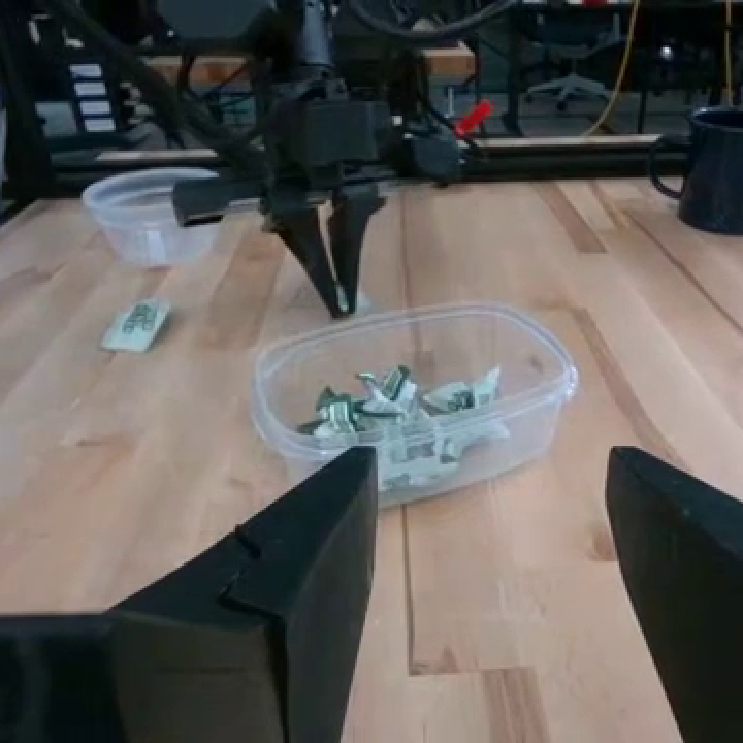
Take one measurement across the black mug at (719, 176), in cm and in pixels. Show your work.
True size ~ 10.9 cm
Edge pixels: (706, 231), (736, 110)
Size in pixels = sqrt((736 - 706)**2 + (231 - 110)**2) = 125 px
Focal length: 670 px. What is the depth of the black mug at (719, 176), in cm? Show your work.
Distance from the camera = focal length * true size / size in pixels = 670 * 10.9 / 125 = 58.4 cm
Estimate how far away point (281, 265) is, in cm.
53.3
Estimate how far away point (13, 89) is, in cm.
62.8
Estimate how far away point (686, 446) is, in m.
0.33
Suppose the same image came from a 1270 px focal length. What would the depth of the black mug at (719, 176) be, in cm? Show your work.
Distance from the camera = focal length * true size / size in pixels = 1270 * 10.9 / 125 = 110.7 cm
